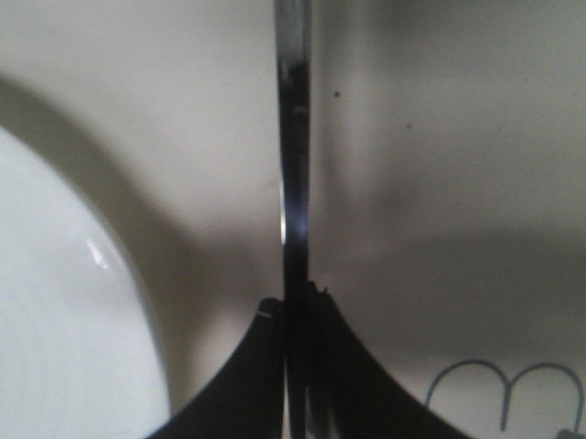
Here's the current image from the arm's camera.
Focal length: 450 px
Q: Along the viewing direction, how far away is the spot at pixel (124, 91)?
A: 13.2 centimetres.
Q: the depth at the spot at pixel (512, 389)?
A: 14.0 centimetres.
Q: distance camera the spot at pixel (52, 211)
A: 13.6 centimetres.
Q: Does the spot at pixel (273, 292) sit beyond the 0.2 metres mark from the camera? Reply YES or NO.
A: NO.
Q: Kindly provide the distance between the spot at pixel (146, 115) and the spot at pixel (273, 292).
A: 6.5 centimetres.
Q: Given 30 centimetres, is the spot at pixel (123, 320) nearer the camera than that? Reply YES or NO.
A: YES.
